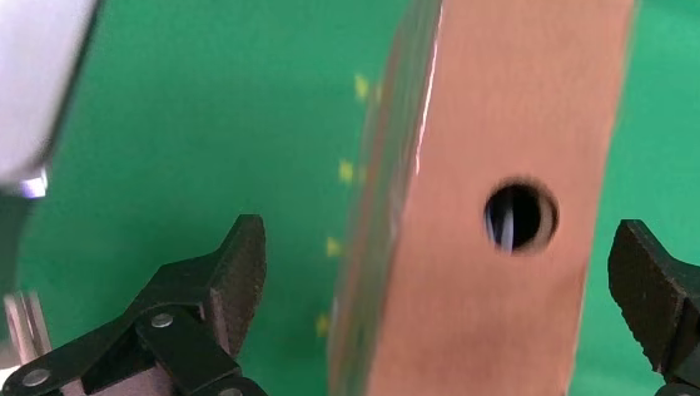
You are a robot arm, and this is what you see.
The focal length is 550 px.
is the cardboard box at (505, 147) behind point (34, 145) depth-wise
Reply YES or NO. NO.
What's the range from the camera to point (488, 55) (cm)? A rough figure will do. 14 cm.
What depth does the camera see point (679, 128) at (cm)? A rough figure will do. 37 cm.
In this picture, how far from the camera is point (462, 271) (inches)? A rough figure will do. 5 in.
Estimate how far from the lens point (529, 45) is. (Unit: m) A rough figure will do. 0.14 m.
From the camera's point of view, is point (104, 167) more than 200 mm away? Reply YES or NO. YES.
